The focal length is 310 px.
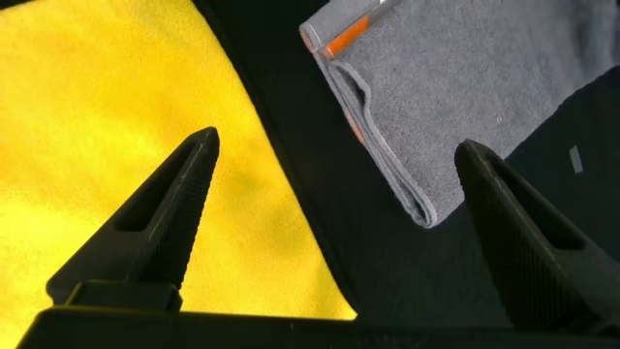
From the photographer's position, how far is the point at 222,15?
0.687 feet

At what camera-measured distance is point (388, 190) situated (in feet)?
0.846

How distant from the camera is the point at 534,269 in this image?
7.6cm

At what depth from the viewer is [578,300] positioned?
64 mm

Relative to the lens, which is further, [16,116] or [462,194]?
[462,194]

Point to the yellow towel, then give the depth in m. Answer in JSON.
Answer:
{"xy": [115, 97], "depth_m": 0.186}

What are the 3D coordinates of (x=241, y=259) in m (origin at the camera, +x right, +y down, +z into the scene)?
(-0.042, 0.058, 0.212)

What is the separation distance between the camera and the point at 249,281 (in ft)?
0.702

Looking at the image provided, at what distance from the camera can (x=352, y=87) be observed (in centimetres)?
23.5

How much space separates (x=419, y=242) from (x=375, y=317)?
0.241ft

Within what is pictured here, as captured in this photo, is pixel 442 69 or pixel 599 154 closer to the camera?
pixel 442 69

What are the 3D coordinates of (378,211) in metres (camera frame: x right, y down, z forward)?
(0.061, 0.032, 0.256)

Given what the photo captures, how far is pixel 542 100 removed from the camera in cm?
30.9

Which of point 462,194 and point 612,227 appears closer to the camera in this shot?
point 462,194

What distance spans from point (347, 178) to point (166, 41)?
0.514ft

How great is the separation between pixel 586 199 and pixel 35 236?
0.490 m

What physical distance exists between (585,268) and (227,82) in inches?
7.75

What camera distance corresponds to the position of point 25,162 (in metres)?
0.171
